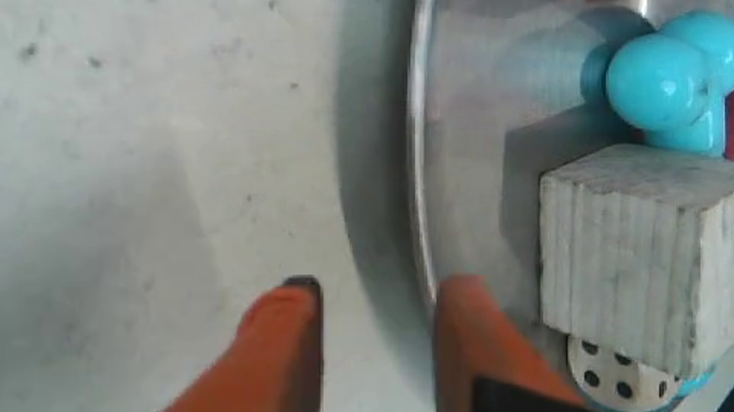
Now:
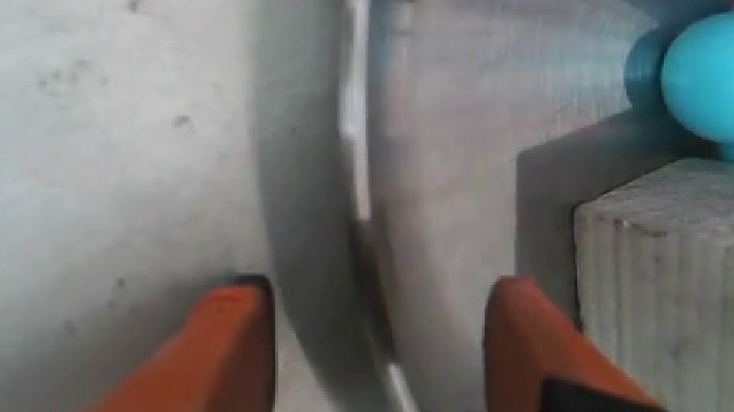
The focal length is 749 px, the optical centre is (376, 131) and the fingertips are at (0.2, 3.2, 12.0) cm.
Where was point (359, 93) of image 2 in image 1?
[421, 74]
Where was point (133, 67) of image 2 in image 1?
[268, 47]
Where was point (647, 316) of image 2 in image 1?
[593, 255]
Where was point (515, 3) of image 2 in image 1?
[509, 20]
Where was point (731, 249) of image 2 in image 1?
[659, 203]
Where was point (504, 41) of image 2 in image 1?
[500, 48]
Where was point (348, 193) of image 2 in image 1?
[406, 143]
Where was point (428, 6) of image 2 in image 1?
[453, 18]
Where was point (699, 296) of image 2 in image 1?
[634, 238]
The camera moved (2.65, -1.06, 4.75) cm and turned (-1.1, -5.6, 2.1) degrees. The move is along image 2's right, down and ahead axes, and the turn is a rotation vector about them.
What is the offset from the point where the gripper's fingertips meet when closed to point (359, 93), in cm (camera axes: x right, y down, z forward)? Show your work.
Match in image 1: (421, 74)
Lens distortion: small
Corrected for the turn = (421, 74) rotated by (1.1, 5.6, -2.1) degrees = (493, 56)
Parallax in x = 493 − 359 = 134 px
Pixels from centre = 493 − 376 = 117 px
Depth = (focal length × move right − pixels from centre × move ahead) ÷ parallax = (749 × 2.65 − 117 × 4.75) ÷ 134 = (1984.85 − 555.75) ÷ 134 = 1429.1 ÷ 134 = 10.7 cm
Right of the camera = (x − centre x) × depth ÷ focal length = (359 − 376) × 10.7 ÷ 749 = -0.2 cm
Down from the camera = (y − centre y) × depth ÷ focal length = (93 − 131) × 10.7 ÷ 749 = -0.5 cm
From the fingertips = (right, down, depth) − fingertips = (-0.2, -0.5, 10.7) − (0.2, 3.2, 12.0) = (-0.4, -3.7, -1.3) cm
Between the fingers? no
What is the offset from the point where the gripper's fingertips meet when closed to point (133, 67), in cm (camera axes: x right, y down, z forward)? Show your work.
Match in image 1: (268, 47)
Lens distortion: small
Corrected for the turn = (268, 47) rotated by (1.1, 5.6, -2.1) degrees = (339, 36)
Parallax in x = 339 − 133 = 206 px
Pixels from centre = 339 − 376 = -37 px
Depth = (focal length × move right − pixels from centre × move ahead) ÷ parallax = (749 × 2.65 − (-37) × 4.75) ÷ 206 = (1984.85 − (-175.75)) ÷ 206 = 2160.6 ÷ 206 = 10.5 cm
Right of the camera = (x − centre x) × depth ÷ focal length = (133 − 376) × 10.5 ÷ 749 = -3.4 cm
Down from the camera = (y − centre y) × depth ÷ focal length = (67 − 131) × 10.5 ÷ 749 = -0.9 cm
From the fingertips = (right, down, depth) − fingertips = (-3.4, -0.9, 10.5) − (0.2, 3.2, 12.0) = (-3.6, -4.1, -1.5) cm
Between the fingers? no
